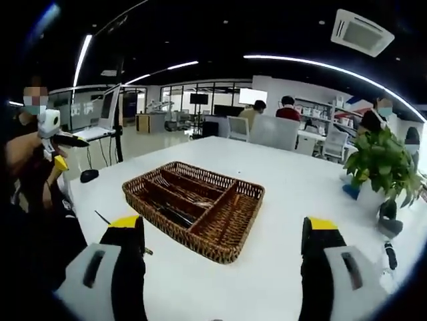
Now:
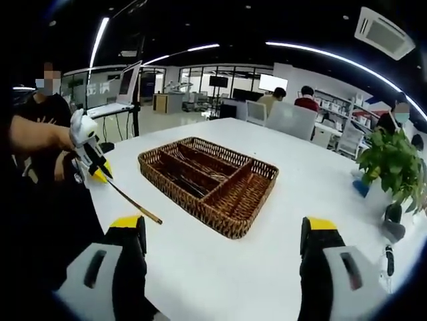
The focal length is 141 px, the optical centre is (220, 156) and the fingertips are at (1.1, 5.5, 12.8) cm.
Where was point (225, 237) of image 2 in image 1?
[216, 263]
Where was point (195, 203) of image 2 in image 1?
[182, 233]
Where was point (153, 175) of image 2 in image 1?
[139, 205]
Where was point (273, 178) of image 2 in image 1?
[260, 197]
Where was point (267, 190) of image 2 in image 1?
[254, 212]
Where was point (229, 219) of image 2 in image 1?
[218, 247]
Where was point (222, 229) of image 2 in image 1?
[213, 256]
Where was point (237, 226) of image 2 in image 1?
[227, 253]
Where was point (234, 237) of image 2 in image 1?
[226, 262]
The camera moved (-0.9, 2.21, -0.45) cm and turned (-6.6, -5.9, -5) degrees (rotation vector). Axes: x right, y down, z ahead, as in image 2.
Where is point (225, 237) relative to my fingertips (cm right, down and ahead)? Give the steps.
In image 1: (216, 263)
Lens distortion: too large to triangulate
Estimated depth ≈ 23.7 cm
Right of the camera ≈ 0.8 cm
Down from the camera ≈ 15.4 cm
Offset = (right, down, depth) - fingertips = (0.8, 15.4, 23.7) - (1.1, 5.5, 12.8) = (-0.3, 9.9, 10.9) cm
If I closed now, would that point be between the fingertips? no
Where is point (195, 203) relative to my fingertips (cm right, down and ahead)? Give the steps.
In image 1: (182, 233)
Lens distortion: too large to triangulate
Estimated depth ≈ 25.8 cm
Right of the camera ≈ -5.0 cm
Down from the camera ≈ 9.1 cm
Offset = (right, down, depth) - fingertips = (-5.0, 9.1, 25.8) - (1.1, 5.5, 12.8) = (-6.1, 3.6, 13.0) cm
If I closed now, would that point be between the fingertips? no
